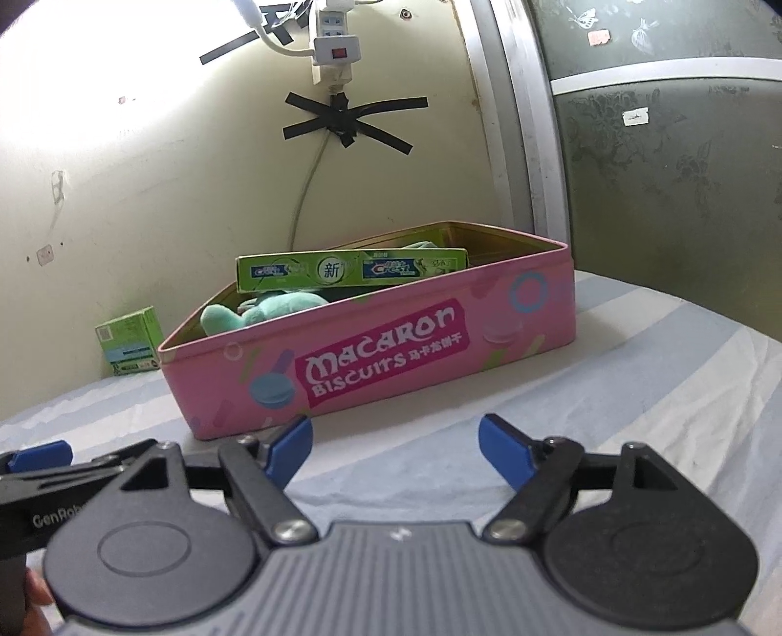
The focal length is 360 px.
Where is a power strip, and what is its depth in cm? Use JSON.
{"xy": [335, 41], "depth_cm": 34.9}
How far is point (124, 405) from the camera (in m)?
0.296
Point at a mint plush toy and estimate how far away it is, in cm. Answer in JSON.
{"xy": [258, 310], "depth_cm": 25.3}
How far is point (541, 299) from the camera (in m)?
0.225
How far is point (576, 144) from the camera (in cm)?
40.2
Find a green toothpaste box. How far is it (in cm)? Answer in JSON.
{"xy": [352, 270], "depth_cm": 29.0}
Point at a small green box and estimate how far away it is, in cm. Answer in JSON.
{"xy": [130, 339], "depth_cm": 37.3}
